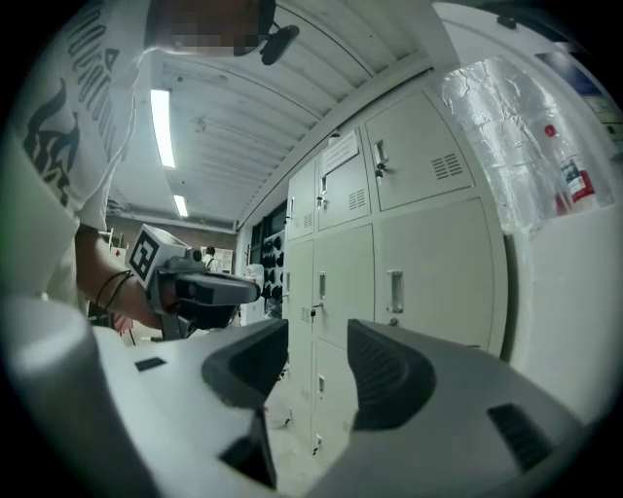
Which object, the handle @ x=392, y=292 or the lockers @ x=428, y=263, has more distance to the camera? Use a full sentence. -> Checking the handle @ x=392, y=292 against the lockers @ x=428, y=263, the farther from the camera turns out to be the handle.
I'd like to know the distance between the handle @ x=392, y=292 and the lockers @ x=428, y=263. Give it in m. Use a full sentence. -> The lockers @ x=428, y=263 lies at a distance from the handle @ x=392, y=292 of about 0.12 m.
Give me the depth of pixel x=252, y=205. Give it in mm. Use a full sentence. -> Pixel x=252, y=205 is at a depth of 3371 mm.
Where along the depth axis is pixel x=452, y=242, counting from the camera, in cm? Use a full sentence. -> In camera coordinates, pixel x=452, y=242 has a depth of 26 cm.
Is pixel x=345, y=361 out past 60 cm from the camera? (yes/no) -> No
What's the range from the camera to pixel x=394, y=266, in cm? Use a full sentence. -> Looking through the camera, pixel x=394, y=266 is about 36 cm away.
